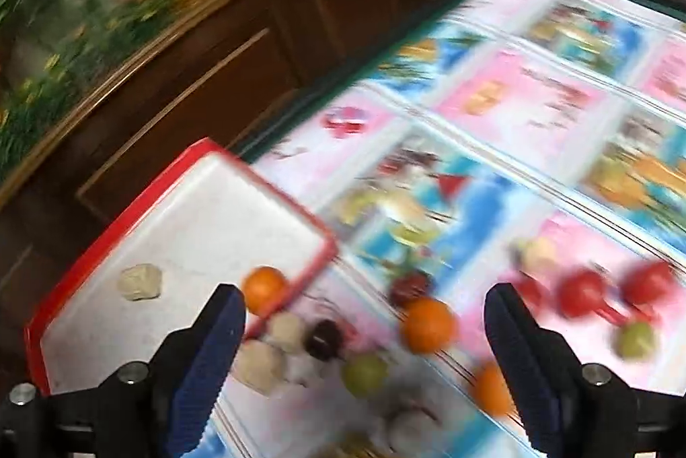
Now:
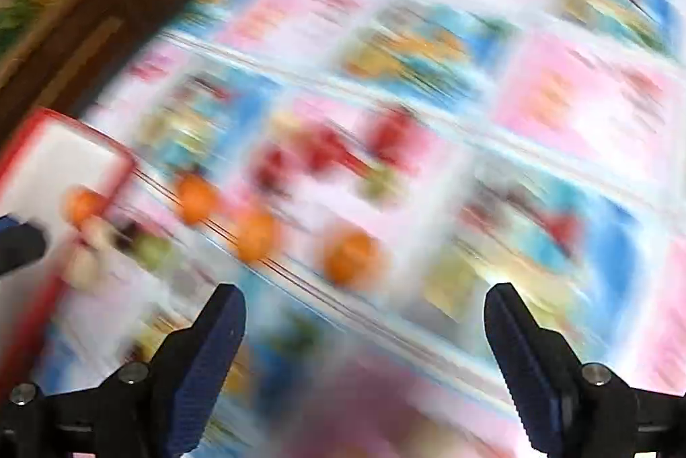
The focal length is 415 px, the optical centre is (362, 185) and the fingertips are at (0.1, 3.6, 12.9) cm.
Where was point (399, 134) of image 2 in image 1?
[654, 282]
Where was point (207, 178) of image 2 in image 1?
[435, 291]
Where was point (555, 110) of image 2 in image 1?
out of view
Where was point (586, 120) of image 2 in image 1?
out of view
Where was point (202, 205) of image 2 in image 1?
[436, 331]
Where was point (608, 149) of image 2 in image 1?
out of view
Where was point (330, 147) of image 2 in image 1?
[583, 283]
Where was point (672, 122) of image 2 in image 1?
out of view
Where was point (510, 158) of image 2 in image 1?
out of view
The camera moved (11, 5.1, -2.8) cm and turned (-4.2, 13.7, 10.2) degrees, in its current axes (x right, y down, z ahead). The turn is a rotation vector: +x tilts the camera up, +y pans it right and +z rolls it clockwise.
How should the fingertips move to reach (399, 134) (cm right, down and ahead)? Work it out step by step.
In image 1: (654, 282)
Lens distortion: too large to triangulate
Estimated depth ~ 28.4 cm
Right of the camera = (x - centre x) * depth / focal length = (399 - 362) * 28.4 / 415 = 2.5 cm
Down from the camera = (y - centre y) * depth / focal length = (134 - 185) * 28.4 / 415 = -3.5 cm
From the fingertips = (right, down, depth) - fingertips = (2.5, -3.5, 28.4) - (0.1, 3.6, 12.9) = (2.4, -7.1, 15.5) cm
If I closed now, would that point be between the fingertips? no
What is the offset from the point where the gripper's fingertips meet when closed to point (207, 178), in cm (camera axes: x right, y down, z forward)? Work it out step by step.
In image 1: (435, 291)
Lens distortion: too large to triangulate
Estimated depth ~ 30.2 cm
Right of the camera ~ -11.9 cm
Down from the camera ~ -0.6 cm
From the fingertips = (right, down, depth) - fingertips = (-11.9, -0.6, 30.2) - (0.1, 3.6, 12.9) = (-12.0, -4.2, 17.3) cm
If I closed now, would that point be between the fingertips? no
